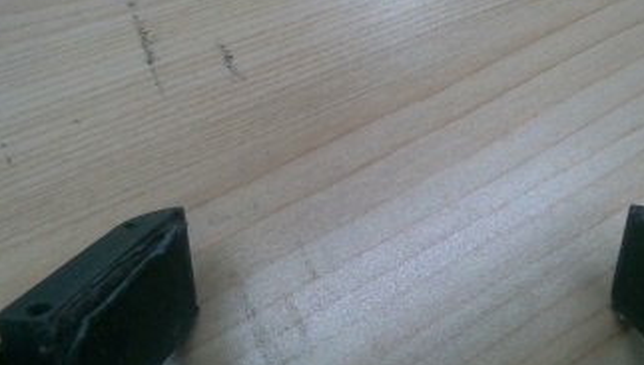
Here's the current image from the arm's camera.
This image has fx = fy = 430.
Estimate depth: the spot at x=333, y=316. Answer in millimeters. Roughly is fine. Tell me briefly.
95 mm from the camera.
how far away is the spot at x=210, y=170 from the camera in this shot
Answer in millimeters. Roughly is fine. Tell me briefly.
About 116 mm.
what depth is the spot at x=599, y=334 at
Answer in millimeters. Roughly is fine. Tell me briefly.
It's about 88 mm away.
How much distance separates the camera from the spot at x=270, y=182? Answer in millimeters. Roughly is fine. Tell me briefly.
The camera is 113 mm from the spot at x=270, y=182.
